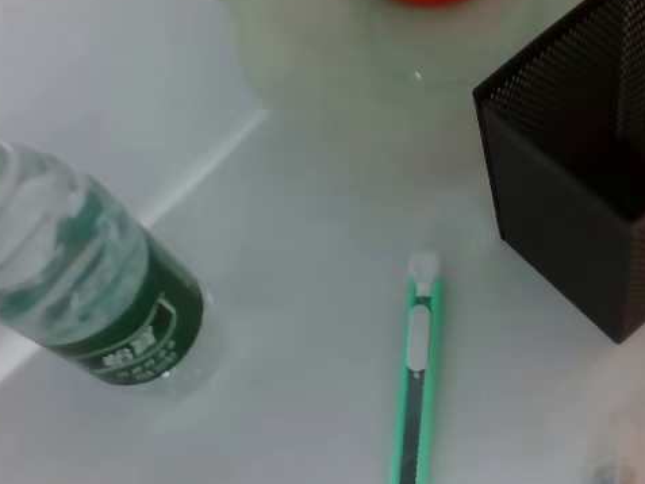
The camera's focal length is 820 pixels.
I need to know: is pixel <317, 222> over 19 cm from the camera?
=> Yes.
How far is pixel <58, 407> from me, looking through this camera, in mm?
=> 383
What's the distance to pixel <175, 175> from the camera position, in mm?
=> 428
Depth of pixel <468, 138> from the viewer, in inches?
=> 15.3
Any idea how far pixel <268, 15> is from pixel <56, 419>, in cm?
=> 23.0
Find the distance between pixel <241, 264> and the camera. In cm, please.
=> 39.2
